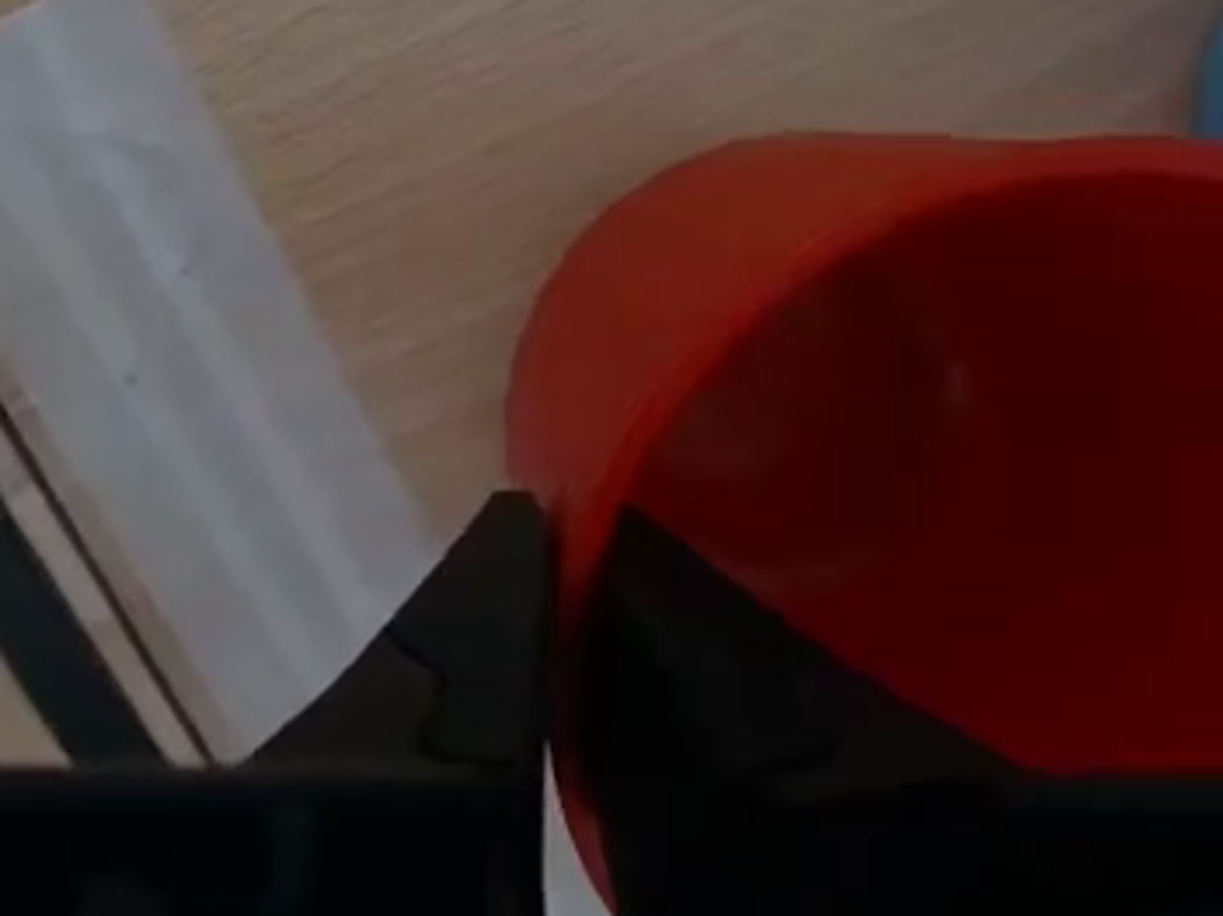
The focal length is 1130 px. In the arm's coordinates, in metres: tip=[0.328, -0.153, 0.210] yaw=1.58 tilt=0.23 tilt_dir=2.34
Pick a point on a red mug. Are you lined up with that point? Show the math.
Red mug: pixel (1008, 489)
Spot straight below the gripper: (445, 392)
Gap right in the picture ≈ 0.074 m
Gap up in the picture ≈ -0.009 m
Picture right, in the arm's axes = (cos(yaw), sin(yaw)) = (cos(1.58), sin(1.58)) = (-0.009, 1.000)
Picture up, in the arm's axes = (-sin(yaw), cos(yaw)) = (-1.000, -0.009)
Move = gap right × picture right + gap up × picture up = 0.074 × (-0.009, 1.000) + (-0.009) × (-1.000, -0.009) = (0.008, 0.074) m
Goal = tip + move = (0.328, -0.153) + (0.008, 0.074) = (0.336, -0.079) m
Length of the move = √(0.008² + 0.074²) = 0.074 m
Lined up (within 0.02 m)? 0.074 ≥ 0.02, so no
